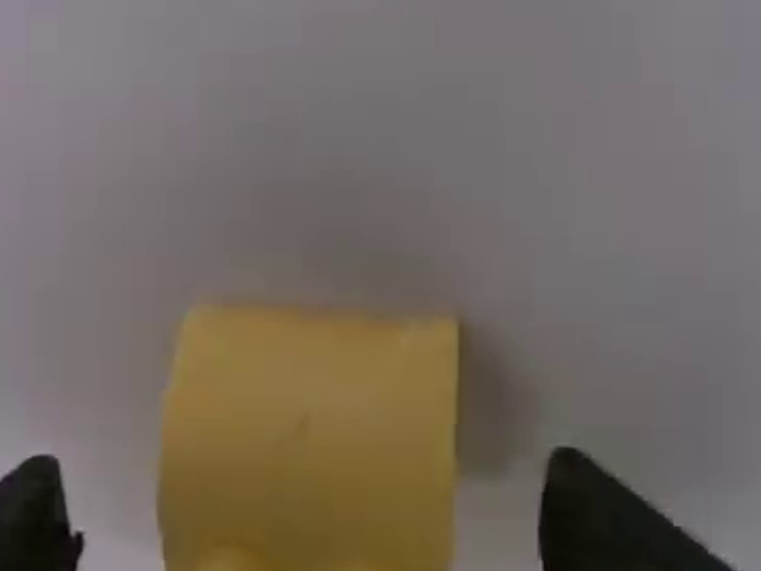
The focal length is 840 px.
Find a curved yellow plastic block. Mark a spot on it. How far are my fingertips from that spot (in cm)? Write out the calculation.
Where the fingertips would meet: at (307, 501), depth ≈ 9.5 cm
Curved yellow plastic block: at (305, 499), depth ≈ 8.0 cm
Forward = object depth − fingertip depth = 8.0 − 9.5 = -1.5 cm
Right of the fingertips ≈ 0.0 cm
Down from the fingertips ≈ -0.6 cm
Total distance = √(forward² + right² + down²) = √((-1.5)² + 0.0² + (-0.6)²) = 1.6 cm
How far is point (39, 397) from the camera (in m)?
0.115
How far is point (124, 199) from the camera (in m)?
0.099
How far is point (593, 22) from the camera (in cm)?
8.1
